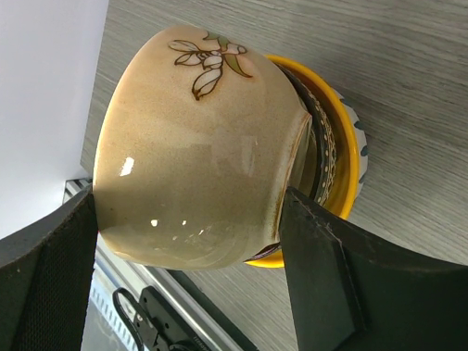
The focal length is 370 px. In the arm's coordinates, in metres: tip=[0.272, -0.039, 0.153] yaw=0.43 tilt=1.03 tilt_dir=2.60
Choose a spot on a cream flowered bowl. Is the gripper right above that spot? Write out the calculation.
Cream flowered bowl: at (206, 126)
Spot straight below the gripper: (193, 195)
Offset right in the picture ≈ 0.022 m
Offset up in the picture ≈ 0.028 m
Picture right, in the arm's axes = (cos(yaw), sin(yaw)) = (cos(0.43), sin(0.43)) = (0.909, 0.417)
Picture up, in the arm's axes = (-sin(yaw), cos(yaw)) = (-0.417, 0.909)
Move = offset right × picture right + offset up × picture up = 0.022 × (0.909, 0.417) + 0.028 × (-0.417, 0.909) = (0.008, 0.035) m
New position = tip + move = (0.272, -0.039) + (0.008, 0.035) = (0.280, -0.004) m
Length of the move = √(0.008² + 0.035²) = 0.036 m
Lined up (within 0.02 m)? 0.036 ≥ 0.02, so no
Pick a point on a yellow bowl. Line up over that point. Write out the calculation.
Yellow bowl: at (344, 191)
Spot straight below the gripper: (193, 195)
Offset right in the picture ≈ 0.033 m
Offset up in the picture ≈ -0.005 m
Picture right, in the arm's axes = (cos(yaw), sin(yaw)) = (cos(0.43), sin(0.43)) = (0.909, 0.417)
Picture up, in the arm's axes = (-sin(yaw), cos(yaw)) = (-0.417, 0.909)
Move = offset right × picture right + offset up × picture up = 0.033 × (0.909, 0.417) + (-0.005) × (-0.417, 0.909) = (0.032, 0.009) m
New position = tip + move = (0.272, -0.039) + (0.032, 0.009) = (0.304, -0.030) m
Length of the move = √(0.032² + 0.009²) = 0.033 m
Lined up already (within 0.02 m)? 0.033 ≥ 0.02, so no
